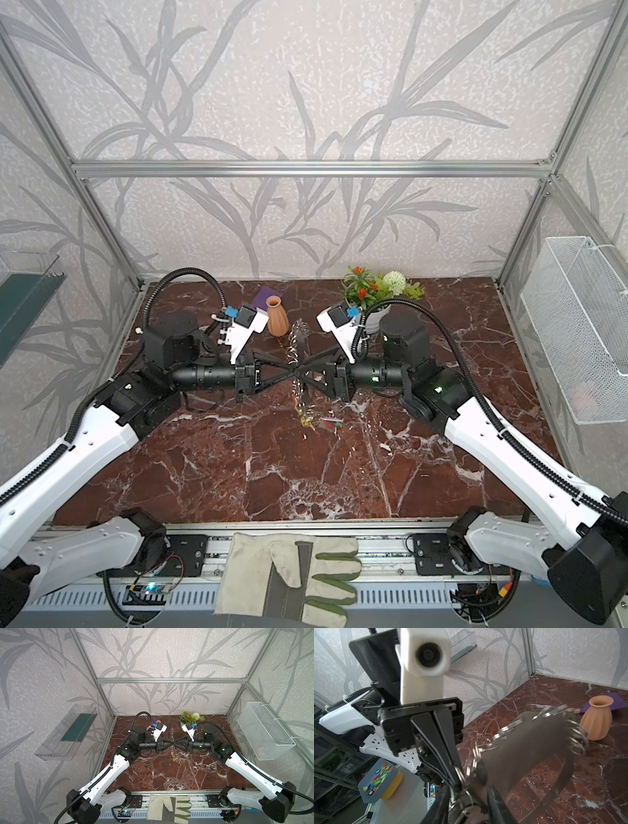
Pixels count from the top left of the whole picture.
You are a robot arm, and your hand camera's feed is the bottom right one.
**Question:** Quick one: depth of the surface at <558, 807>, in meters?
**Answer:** 0.285 m.

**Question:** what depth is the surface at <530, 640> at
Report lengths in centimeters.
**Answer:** 62.8 cm.

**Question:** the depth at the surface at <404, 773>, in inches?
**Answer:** 27.6 in.

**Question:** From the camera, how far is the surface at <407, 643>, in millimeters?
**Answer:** 76 mm.

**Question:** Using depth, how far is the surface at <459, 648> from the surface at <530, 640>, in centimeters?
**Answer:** 44.3 cm.

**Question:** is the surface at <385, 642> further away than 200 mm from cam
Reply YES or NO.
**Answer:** NO.

